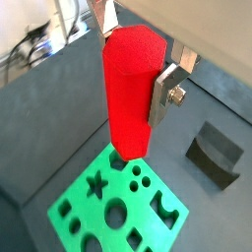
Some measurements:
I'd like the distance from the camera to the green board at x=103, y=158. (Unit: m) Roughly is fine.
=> roughly 0.41 m
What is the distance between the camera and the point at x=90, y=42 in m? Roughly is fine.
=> roughly 0.51 m
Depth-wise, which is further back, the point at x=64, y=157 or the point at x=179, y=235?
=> the point at x=64, y=157
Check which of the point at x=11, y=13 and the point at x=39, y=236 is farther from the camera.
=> the point at x=11, y=13
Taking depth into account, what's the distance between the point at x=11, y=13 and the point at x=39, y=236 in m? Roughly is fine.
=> roughly 0.69 m
